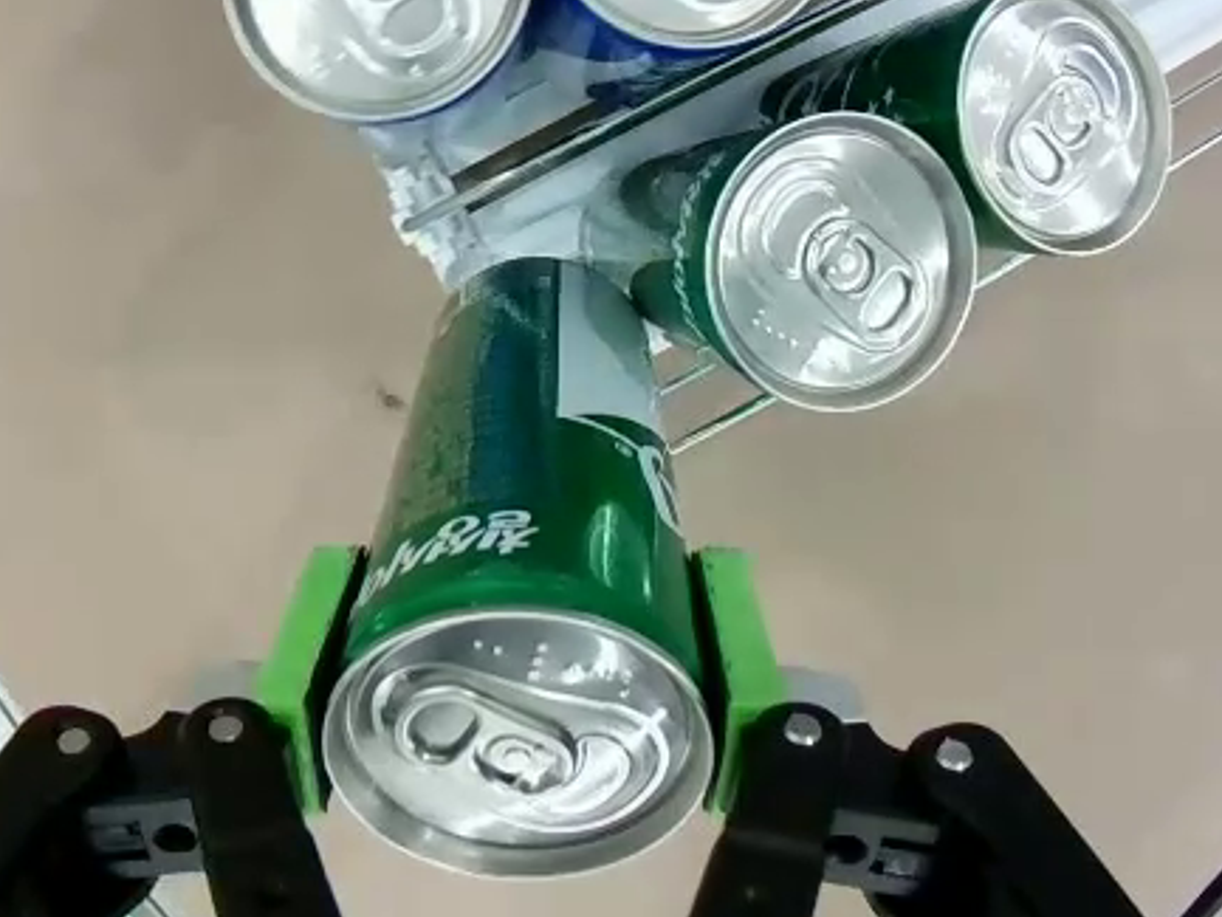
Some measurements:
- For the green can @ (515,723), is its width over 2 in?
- Nope.
